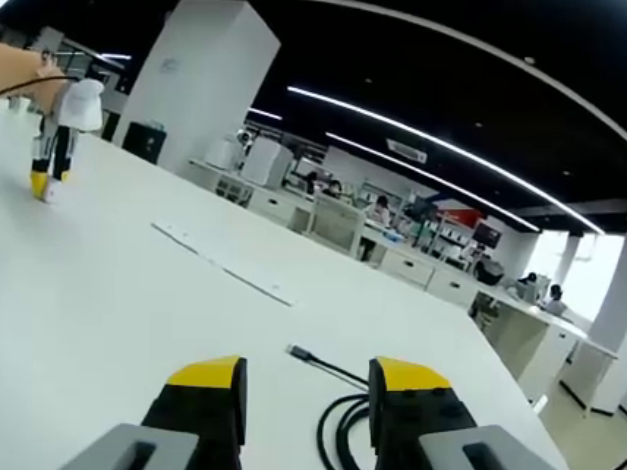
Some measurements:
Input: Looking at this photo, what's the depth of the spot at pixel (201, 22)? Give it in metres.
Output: 2.722 m
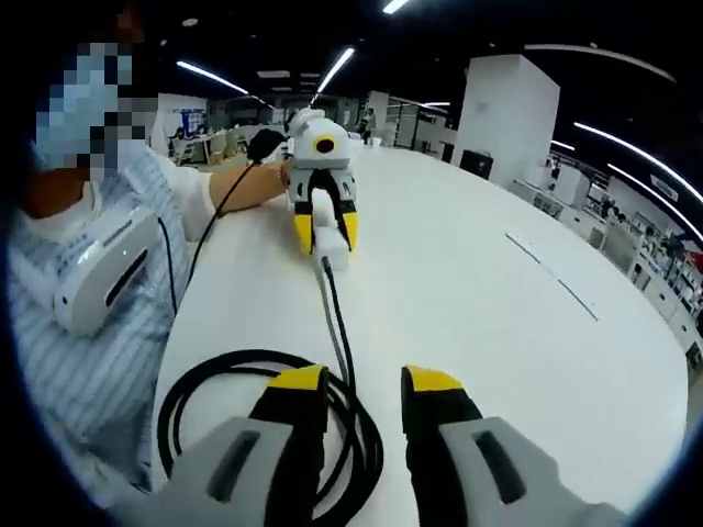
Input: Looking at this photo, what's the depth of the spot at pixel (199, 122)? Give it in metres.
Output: 3.918 m
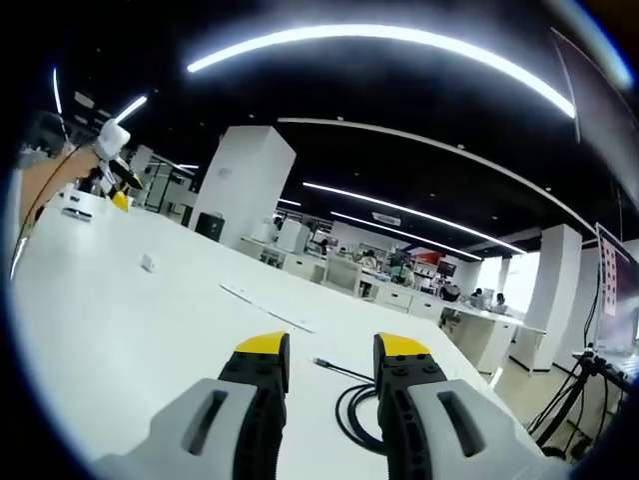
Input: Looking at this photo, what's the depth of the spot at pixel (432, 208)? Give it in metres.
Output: 4.353 m
